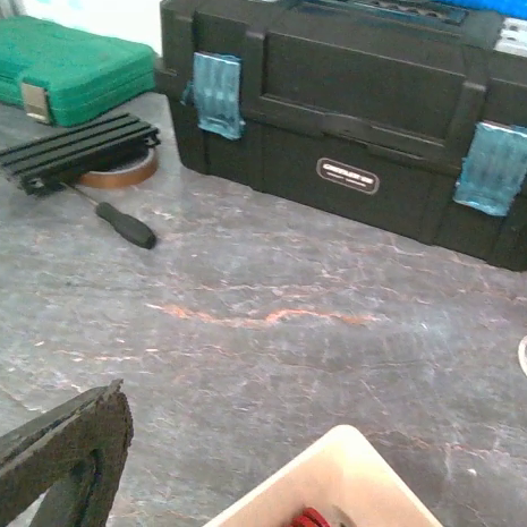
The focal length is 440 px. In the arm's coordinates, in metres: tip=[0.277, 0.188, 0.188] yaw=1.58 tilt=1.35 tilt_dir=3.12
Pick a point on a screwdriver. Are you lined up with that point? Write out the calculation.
Screwdriver: pixel (135, 231)
Where the gripper would land if lowered vertically: below the image
Offset right in the image ≈ -0.153 m
Offset up in the image ≈ 0.254 m
Image right, in the arm's axes = (cos(yaw), sin(yaw)) = (cos(1.58), sin(1.58)) = (-0.009, 1.000)
Image up, in the arm's axes = (-sin(yaw), cos(yaw)) = (-1.000, -0.009)
Move = offset right × image right + offset up × image up = -0.153 × (-0.009, 1.000) + 0.254 × (-1.000, -0.009) = (-0.253, -0.155) m
New position = tip + move = (0.277, 0.188) + (-0.253, -0.155) = (0.024, 0.033) m
Distance to move = √((-0.253)² + (-0.155)²) = 0.297 m
Lined up (within 0.02 m)? 0.297 ≥ 0.02, so no
